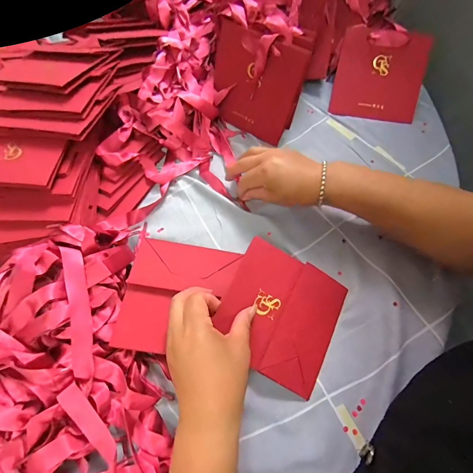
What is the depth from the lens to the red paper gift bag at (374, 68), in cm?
48.4
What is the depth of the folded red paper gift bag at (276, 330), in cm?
34.1
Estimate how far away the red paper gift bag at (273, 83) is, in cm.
44.5
